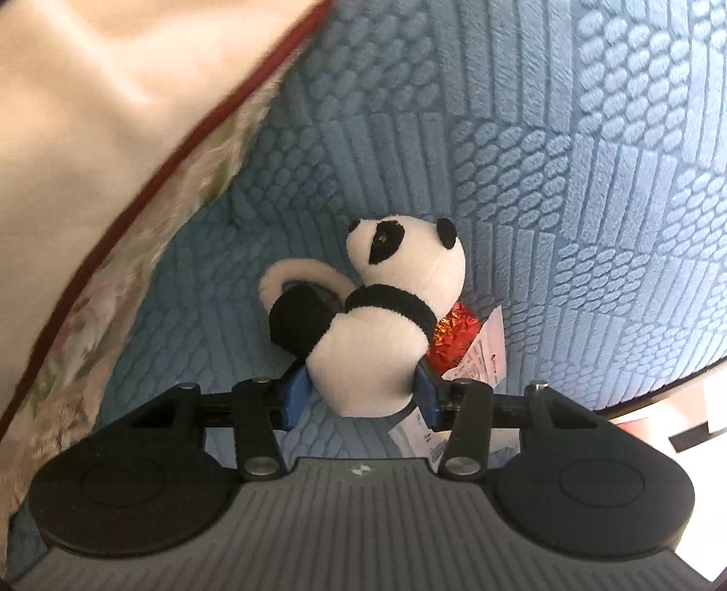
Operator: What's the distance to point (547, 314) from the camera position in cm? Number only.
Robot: 19
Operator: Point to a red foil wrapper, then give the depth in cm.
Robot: (455, 339), 20 centimeters
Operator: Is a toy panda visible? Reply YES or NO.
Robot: YES.
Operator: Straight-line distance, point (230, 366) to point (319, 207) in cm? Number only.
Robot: 9
